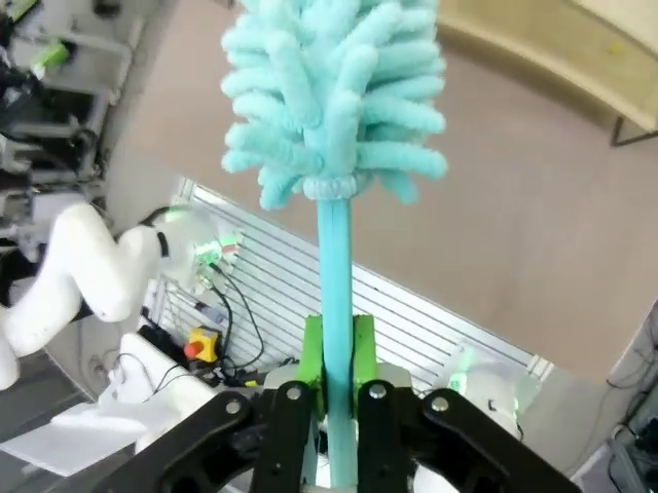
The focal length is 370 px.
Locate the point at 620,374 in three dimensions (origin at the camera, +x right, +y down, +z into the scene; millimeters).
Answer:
(1349, 553, 1263)

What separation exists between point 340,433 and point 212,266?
83.8 centimetres

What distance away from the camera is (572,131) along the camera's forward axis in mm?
505

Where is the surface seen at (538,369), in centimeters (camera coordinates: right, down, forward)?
(48.2, 26.3, 72.8)

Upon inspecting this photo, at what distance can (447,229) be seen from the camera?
61.2 cm

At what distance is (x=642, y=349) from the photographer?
3.974 ft

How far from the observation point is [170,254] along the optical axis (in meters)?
0.777

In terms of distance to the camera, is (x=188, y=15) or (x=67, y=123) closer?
(x=188, y=15)

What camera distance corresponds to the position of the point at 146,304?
3.546ft

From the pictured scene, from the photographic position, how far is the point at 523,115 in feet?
1.738

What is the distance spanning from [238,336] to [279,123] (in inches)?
36.80

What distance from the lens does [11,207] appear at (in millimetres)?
1638

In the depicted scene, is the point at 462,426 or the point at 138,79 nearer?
the point at 462,426

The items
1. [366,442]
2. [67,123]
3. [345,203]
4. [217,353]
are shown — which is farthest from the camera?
[67,123]

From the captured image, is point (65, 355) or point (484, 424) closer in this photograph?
point (484, 424)

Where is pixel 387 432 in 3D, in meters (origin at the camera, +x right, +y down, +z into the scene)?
(0.015, 0.045, 0.085)

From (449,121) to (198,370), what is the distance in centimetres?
87.9

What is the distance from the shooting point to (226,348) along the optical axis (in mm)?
989

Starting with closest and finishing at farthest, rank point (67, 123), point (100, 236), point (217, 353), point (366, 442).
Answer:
point (366, 442)
point (100, 236)
point (217, 353)
point (67, 123)

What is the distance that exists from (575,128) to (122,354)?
1.292m

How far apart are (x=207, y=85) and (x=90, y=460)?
0.834 metres

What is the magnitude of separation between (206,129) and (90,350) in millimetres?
2581

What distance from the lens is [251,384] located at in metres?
0.955
